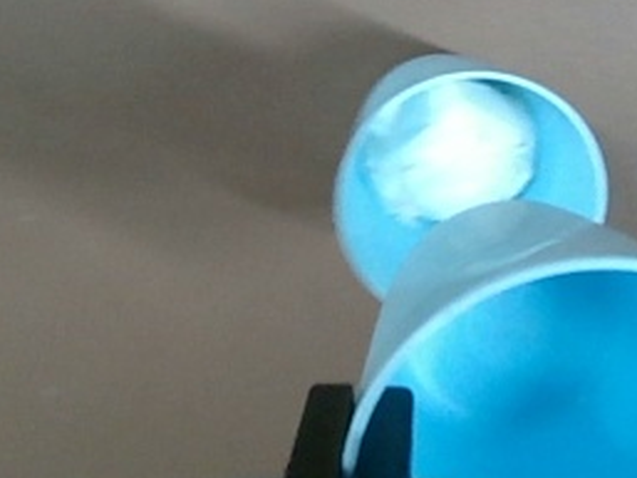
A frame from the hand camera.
Operator: The spot at (x=18, y=102): less than 540 millimeters from camera?
Robot: Yes
Operator: Depth-wise, which is further back, the spot at (x=432, y=459) or the spot at (x=70, y=278)?
Robot: The spot at (x=70, y=278)
Operator: Less than 200 millimeters from the camera: is that where the spot at (x=291, y=347) is?
Robot: No
Operator: Tell me how far it is between the spot at (x=439, y=60) and the spot at (x=1, y=253). In millimeters, please. Roughly is fine.
Robot: 171 millimeters
Operator: Could you estimate how far the spot at (x=1, y=253) is from the camera, in millimeters? Roughly is fine.
Robot: 359 millimeters
Operator: How far off is the spot at (x=219, y=231) from whoever took this picture, in millimeters? Roughly is fine.
Robot: 356 millimeters
